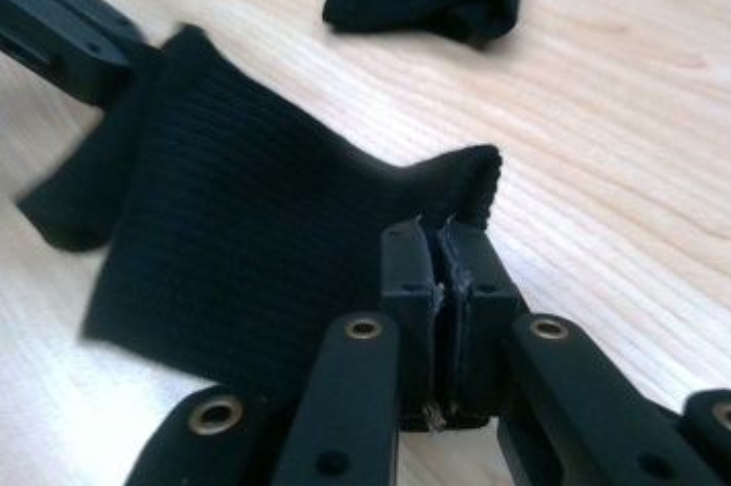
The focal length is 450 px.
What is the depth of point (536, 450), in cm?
6.6
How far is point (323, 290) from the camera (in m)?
0.10
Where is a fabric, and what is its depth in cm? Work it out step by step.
Location: (467, 17)
Endpoints: (323, 17), (516, 17)
Apparent span = 516 − 323 = 193 px
Physical span ≈ 10.0 cm
Depth = focal length × physical span / apparent span = 450 × 10.0 / 193 = 23.3 cm
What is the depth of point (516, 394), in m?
0.07
